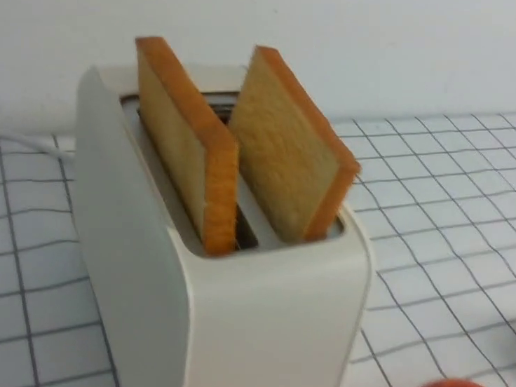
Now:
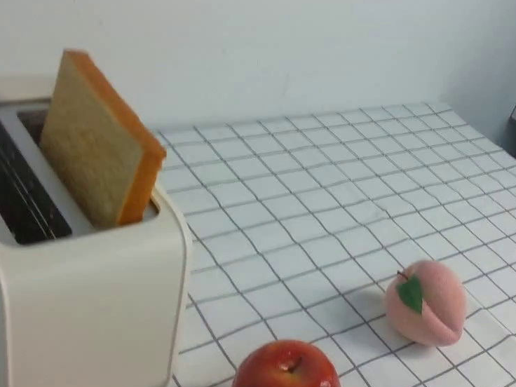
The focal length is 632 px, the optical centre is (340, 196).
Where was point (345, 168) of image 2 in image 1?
[509, 177]
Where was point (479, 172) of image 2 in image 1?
out of view
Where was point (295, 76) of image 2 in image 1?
[463, 72]
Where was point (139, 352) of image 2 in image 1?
[307, 374]
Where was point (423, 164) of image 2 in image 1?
out of view
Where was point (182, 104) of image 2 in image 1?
[344, 97]
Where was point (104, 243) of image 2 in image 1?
[291, 260]
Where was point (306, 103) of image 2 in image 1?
[470, 102]
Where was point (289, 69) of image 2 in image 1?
[458, 65]
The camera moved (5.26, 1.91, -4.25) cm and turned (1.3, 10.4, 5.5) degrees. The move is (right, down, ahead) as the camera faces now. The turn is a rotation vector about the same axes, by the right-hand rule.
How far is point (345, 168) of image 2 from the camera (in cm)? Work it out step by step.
Match in image 1: (509, 177)
Lens distortion: small
With the camera's turn undone = (509, 177) rotated by (-1.3, -10.4, -5.5) degrees = (389, 182)
Disparity in x = 389 - 345 = 44 px
Pixels from centre = 389 - 340 = 49 px
Depth = (focal length * move right - pixels from centre * move ahead) / disparity = (632 * 5.26 - 49 * (-4.25)) / 44 = (3324.32 - (-208.25)) / 44 = 3532.57 / 44 = 80.3 cm
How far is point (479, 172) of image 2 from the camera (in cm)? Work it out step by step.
Match in image 1: out of view, so can't triangulate
Depth ~ 92.1 cm
